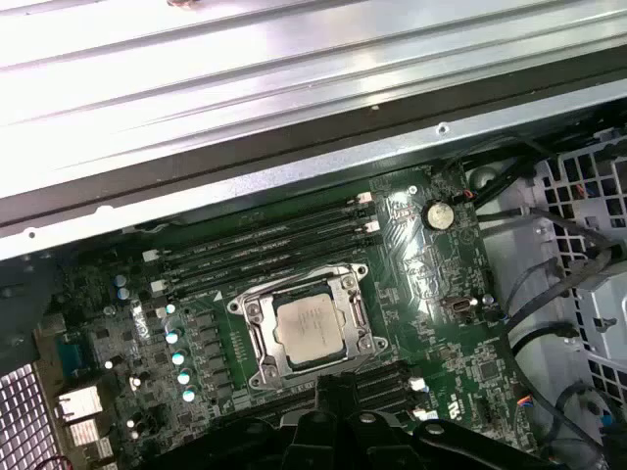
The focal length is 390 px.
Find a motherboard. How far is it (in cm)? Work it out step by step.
Position in the image: (208, 323)
Opposite edges: (93, 389), (497, 302)
Size in pixels = √((497 - 93)² + (389 - 302)²) = 413 px
Real size ≈ 28.1 cm
Depth = focal length · real size / size in pixels = 390 · 28.1 / 413 = 26.5 cm
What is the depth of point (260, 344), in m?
0.269
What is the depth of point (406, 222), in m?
0.283
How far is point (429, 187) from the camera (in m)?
0.284
